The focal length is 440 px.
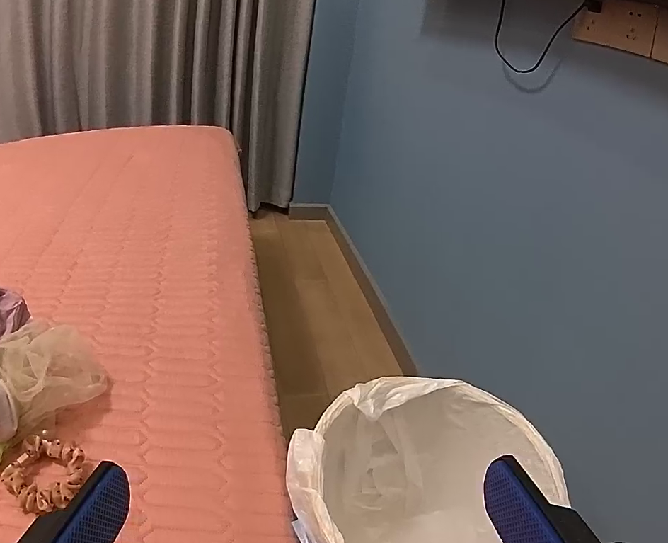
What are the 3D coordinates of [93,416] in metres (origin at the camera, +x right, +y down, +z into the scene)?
(-0.196, 0.112, 0.303)

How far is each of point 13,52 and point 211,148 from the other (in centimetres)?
113.1

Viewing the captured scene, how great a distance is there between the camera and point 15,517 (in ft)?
0.677

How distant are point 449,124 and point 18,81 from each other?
1.567 m

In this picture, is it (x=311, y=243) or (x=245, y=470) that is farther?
(x=311, y=243)

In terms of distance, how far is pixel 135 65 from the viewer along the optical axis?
4.733 feet

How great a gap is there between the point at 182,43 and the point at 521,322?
146.5 cm

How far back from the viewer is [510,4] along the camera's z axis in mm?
669

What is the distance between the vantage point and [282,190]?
73.40 inches

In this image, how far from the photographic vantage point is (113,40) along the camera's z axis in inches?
53.61

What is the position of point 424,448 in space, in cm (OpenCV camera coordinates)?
(9.6, 17.9, 41.9)

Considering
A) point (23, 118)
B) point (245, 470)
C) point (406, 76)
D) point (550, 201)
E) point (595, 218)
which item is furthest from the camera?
point (23, 118)

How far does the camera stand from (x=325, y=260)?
63.79 inches

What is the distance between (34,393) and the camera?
27.7cm

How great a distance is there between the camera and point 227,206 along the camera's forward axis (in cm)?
70.6

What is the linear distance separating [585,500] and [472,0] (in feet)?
3.159

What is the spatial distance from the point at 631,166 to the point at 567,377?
1.066 ft

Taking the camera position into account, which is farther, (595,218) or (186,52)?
(186,52)

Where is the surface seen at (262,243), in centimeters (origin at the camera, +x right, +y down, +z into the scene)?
(-27.3, -11.3, 168.6)

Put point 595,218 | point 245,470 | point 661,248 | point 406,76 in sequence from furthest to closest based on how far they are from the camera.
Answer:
1. point 406,76
2. point 595,218
3. point 661,248
4. point 245,470

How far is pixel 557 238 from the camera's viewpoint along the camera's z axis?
621mm

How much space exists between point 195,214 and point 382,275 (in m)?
0.776

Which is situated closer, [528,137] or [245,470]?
[245,470]
